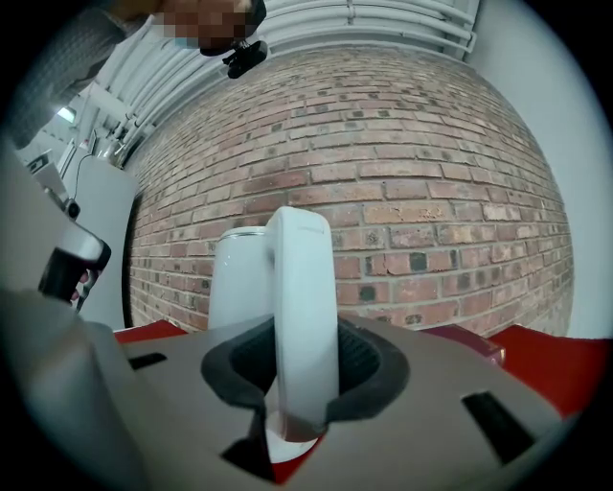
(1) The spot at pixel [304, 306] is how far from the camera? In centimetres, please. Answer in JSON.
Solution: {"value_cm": 8.8}
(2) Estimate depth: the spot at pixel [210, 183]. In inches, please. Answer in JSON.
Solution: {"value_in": 17.6}
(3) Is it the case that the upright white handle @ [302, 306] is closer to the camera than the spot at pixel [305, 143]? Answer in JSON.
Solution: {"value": true}
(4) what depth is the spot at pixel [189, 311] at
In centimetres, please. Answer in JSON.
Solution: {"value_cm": 38.6}
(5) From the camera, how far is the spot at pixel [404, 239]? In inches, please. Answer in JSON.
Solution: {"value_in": 11.2}
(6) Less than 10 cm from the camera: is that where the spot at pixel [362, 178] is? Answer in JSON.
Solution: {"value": false}
